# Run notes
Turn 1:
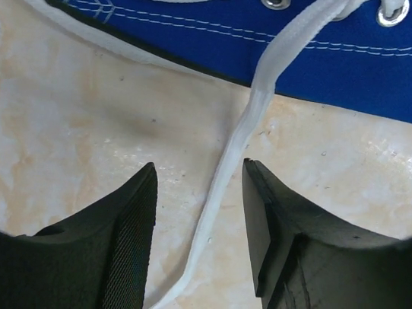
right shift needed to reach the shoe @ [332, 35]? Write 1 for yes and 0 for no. 1
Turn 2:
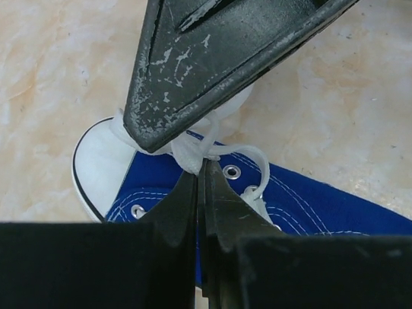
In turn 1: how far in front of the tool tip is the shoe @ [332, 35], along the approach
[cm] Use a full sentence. Measured along the approach axis, the fingertips are short of the shoe @ [332, 35] by 0.8 cm.
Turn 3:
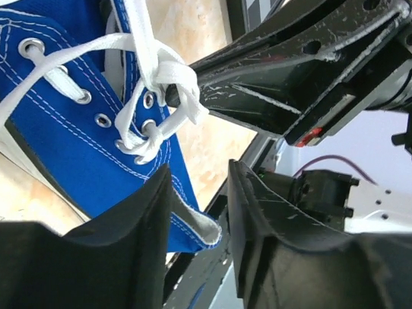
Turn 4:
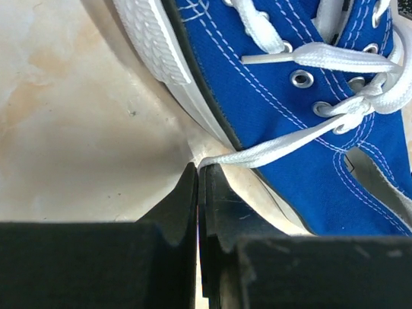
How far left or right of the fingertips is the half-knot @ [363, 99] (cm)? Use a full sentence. In the left-right direction, the half-knot @ [363, 99] is displaced from the claw by 6.2 cm to the right.
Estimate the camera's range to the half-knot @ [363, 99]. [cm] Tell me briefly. The half-knot @ [363, 99] sits 12.7 cm from the camera.
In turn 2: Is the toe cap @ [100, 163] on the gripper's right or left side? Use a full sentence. To center on the toe cap @ [100, 163], the arm must translate left.
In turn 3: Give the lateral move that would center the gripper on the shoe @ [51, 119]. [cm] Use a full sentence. The left/right displacement of the shoe @ [51, 119] relative to the tool tip is 7.1 cm to the left.
